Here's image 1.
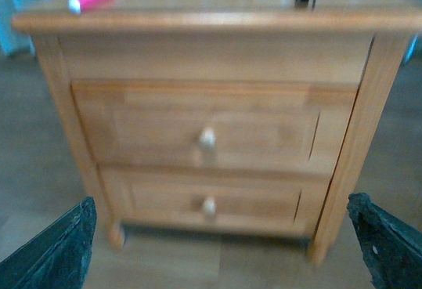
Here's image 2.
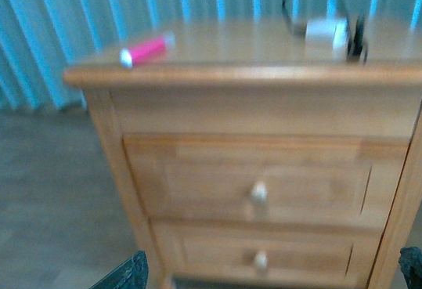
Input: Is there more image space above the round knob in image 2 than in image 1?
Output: yes
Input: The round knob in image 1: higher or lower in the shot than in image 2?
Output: higher
